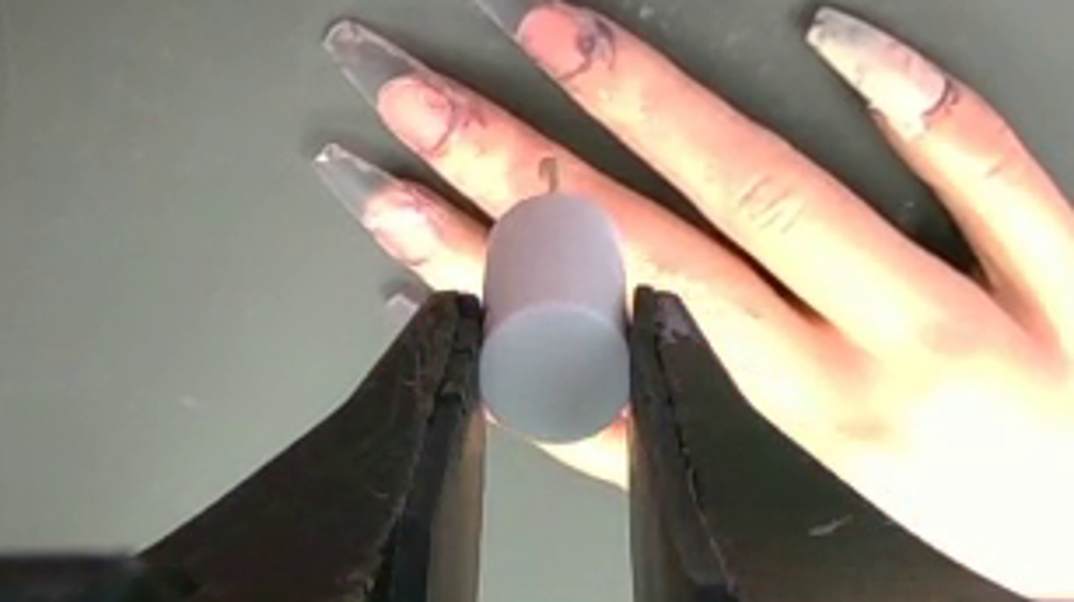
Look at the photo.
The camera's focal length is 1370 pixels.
The physical width of the grey brush handle at <554, 313> comes out to 13 millimeters.
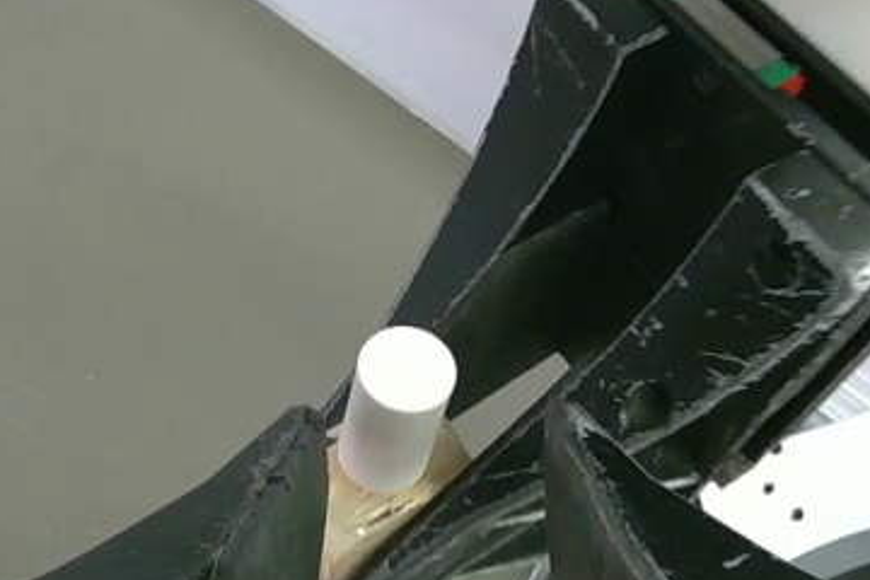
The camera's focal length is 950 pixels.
The physical width of the cap at <399, 407> comes out to 15 millimeters.
